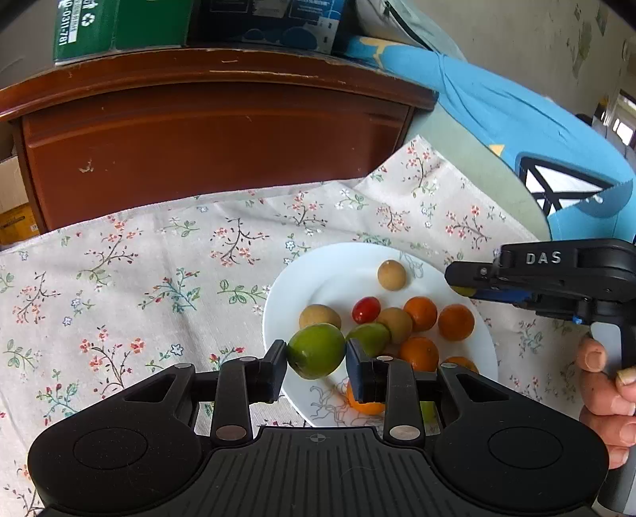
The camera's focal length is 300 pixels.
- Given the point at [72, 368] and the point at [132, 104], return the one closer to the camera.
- The point at [72, 368].
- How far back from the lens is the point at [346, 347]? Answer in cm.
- About 14.9 cm.
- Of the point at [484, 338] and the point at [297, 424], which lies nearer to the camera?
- The point at [297, 424].
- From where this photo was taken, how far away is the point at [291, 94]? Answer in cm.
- About 24.9 cm.
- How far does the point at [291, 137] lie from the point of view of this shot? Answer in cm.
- About 29.1 cm.
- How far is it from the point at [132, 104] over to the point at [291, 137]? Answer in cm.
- About 16.7 cm.
